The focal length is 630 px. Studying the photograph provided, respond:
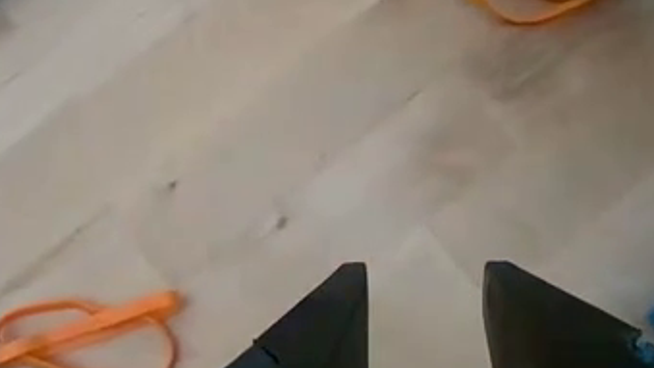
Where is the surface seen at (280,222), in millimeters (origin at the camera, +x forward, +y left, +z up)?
(277, 20, -17)

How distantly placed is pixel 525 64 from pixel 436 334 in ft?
0.432

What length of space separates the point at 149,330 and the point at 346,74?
0.467 ft

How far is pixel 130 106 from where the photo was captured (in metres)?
0.289

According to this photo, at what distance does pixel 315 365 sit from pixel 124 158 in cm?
23.5

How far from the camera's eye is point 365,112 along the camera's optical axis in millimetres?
286

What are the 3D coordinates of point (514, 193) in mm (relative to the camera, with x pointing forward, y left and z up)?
(278, -85, -4)

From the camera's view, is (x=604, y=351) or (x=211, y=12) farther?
(x=211, y=12)

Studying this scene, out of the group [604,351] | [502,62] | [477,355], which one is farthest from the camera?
[502,62]

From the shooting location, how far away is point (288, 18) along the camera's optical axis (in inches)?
11.64

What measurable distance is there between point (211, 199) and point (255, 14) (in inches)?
3.53

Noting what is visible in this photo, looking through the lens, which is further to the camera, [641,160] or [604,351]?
[641,160]

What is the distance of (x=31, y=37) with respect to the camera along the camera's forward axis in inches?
11.64

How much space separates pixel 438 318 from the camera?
0.878 feet

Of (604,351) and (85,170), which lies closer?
(604,351)

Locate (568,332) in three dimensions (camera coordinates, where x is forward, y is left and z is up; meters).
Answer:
(0.074, -0.029, -0.018)

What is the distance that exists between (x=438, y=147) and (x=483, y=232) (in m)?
0.043

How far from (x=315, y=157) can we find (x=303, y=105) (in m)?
0.025

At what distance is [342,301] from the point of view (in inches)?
3.39

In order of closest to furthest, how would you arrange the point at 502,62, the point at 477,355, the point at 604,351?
the point at 604,351, the point at 477,355, the point at 502,62

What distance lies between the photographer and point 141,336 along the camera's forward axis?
10.57 inches

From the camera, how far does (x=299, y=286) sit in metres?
0.271

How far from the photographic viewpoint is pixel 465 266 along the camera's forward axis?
0.892ft
